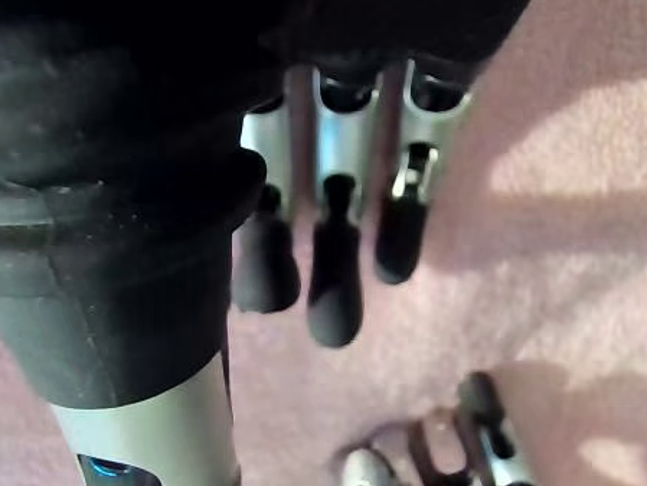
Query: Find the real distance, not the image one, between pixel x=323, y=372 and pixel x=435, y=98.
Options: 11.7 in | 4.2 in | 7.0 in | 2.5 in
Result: 4.2 in
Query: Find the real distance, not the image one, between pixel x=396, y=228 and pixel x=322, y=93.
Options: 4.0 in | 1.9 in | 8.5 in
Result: 1.9 in
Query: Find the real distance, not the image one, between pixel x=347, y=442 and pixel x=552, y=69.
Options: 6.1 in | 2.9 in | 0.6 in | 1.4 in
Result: 6.1 in
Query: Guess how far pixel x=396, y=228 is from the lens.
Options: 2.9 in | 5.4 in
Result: 5.4 in
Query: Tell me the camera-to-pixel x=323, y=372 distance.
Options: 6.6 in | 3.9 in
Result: 6.6 in
